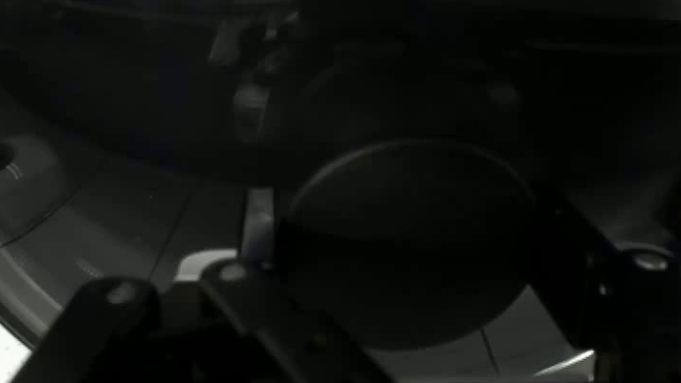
Q: Which one is less deep in the scene, pixel x=142, y=299 or pixel x=307, y=288?
A) pixel x=307, y=288
B) pixel x=142, y=299
A: B
Q: How far away from the viewer does pixel x=342, y=200 sit?
A) 15.0 cm
B) 6.1 cm
C) 9.5 cm
D) 3.8 cm
A: A
Q: For this photo, is pixel x=655, y=330 or pixel x=427, y=185 closer to the camera?
A) pixel x=427, y=185
B) pixel x=655, y=330
A: B
Q: Camera-to-pixel x=307, y=328 range?
A) 15.5 cm
B) 10.0 cm
A: B
Q: Length of the straight line joining pixel x=192, y=295 and pixel x=427, y=185?
A) 9.1 cm
B) 5.7 cm
A: B
Q: What is the distance between the camera and pixel x=192, y=295?
A) 24.8 cm
B) 51.5 cm
C) 12.0 cm
D) 106.8 cm
A: C
Q: How far does pixel x=655, y=330 sit from pixel x=142, y=299?
A) 13.0 cm
B) 39.3 cm
C) 7.5 cm
D) 22.6 cm
A: C
